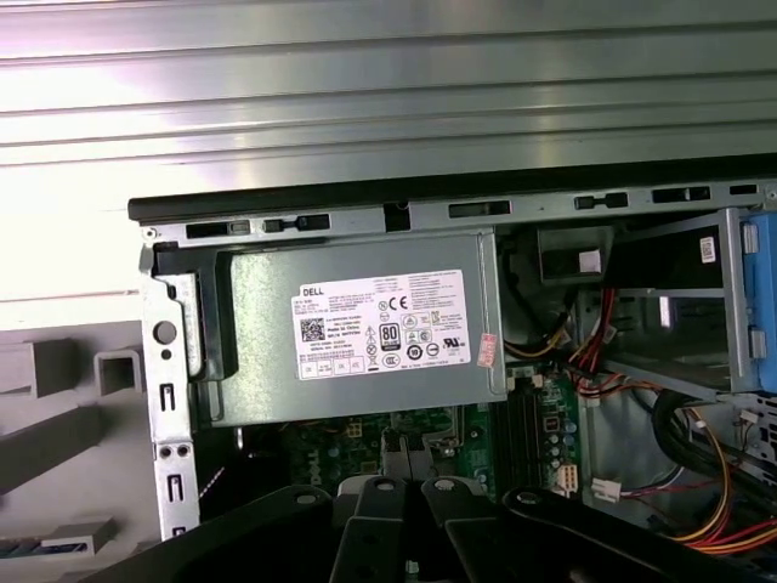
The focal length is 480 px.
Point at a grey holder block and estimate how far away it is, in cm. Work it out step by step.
Pixel: (37, 369)
Opposite edges: (36, 341), (41, 397)
Size in pixels = sqrt((41 - 36)^2 + (397 - 341)^2) = 56 px
True size ≈ 3.8 cm
Depth = focal length * true size / size in pixels = 480 * 3.8 / 56 = 32.6 cm
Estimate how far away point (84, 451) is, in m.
0.344
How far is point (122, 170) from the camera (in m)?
0.365
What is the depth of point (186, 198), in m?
0.201
